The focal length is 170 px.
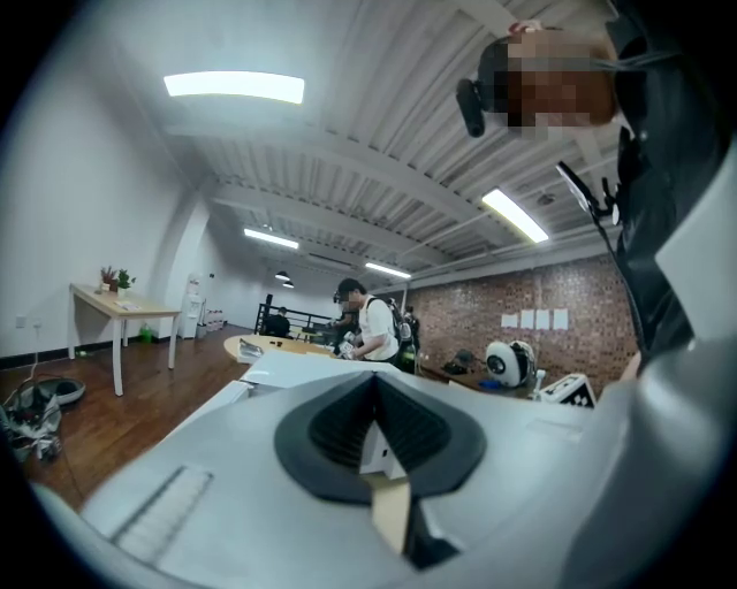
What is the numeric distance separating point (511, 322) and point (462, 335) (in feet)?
3.511

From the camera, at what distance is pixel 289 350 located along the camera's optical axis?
55.70 inches

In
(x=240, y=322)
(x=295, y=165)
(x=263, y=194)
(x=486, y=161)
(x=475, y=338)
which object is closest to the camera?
(x=486, y=161)

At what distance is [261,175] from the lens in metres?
2.148

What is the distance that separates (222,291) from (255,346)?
3810 mm

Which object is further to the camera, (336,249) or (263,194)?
(336,249)

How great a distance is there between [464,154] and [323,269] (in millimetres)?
4464

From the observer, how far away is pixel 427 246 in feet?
11.798

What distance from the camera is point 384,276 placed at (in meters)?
5.133

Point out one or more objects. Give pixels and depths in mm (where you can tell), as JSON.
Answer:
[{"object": "brick wall", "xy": [575, 304]}, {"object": "white shirt", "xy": [371, 323], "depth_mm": 1312}]

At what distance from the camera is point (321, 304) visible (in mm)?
5075

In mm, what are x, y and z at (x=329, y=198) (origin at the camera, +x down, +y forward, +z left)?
(-1435, 2620, 642)

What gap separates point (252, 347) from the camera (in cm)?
104.6

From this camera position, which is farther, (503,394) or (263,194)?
(263,194)

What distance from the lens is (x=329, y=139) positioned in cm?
143.0

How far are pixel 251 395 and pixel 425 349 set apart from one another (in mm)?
4403

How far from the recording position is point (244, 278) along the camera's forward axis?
458.3 centimetres

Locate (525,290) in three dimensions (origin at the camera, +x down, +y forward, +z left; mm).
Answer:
(68, 2264, -2537)
